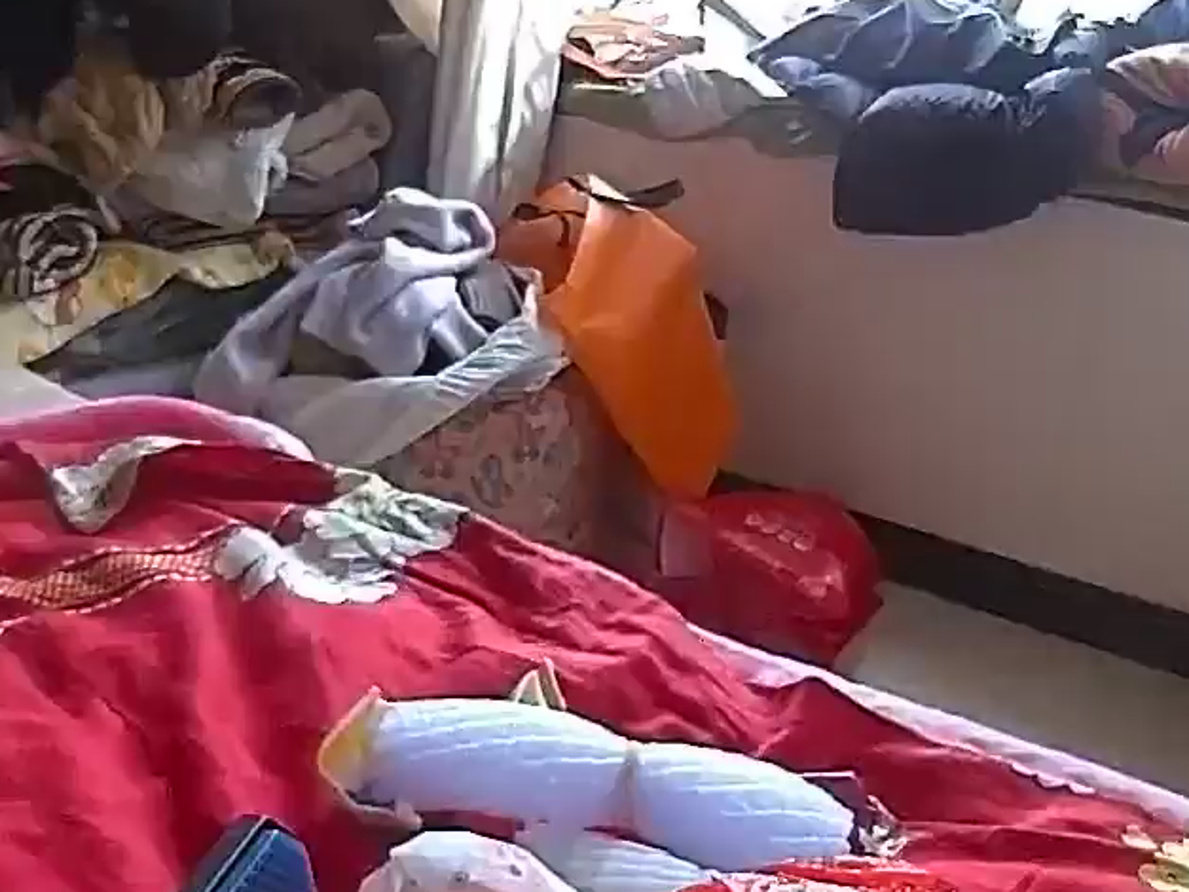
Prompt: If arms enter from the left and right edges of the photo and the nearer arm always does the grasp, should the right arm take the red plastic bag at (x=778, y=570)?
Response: yes

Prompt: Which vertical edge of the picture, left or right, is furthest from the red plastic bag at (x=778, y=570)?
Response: left

